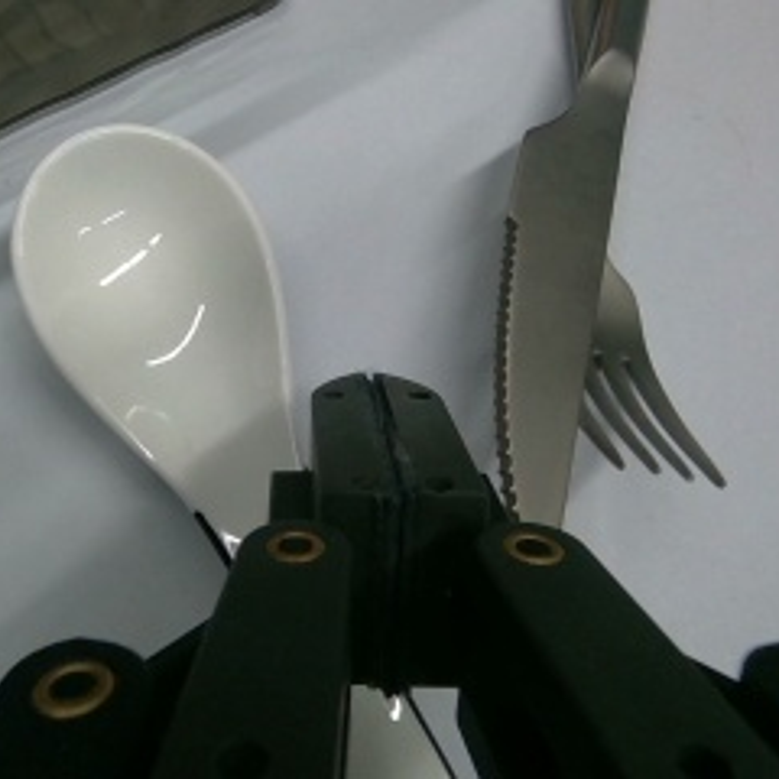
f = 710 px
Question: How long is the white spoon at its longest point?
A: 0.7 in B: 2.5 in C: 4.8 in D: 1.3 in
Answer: B

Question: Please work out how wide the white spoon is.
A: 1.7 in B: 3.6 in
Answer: A

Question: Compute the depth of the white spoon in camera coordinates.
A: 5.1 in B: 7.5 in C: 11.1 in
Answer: A

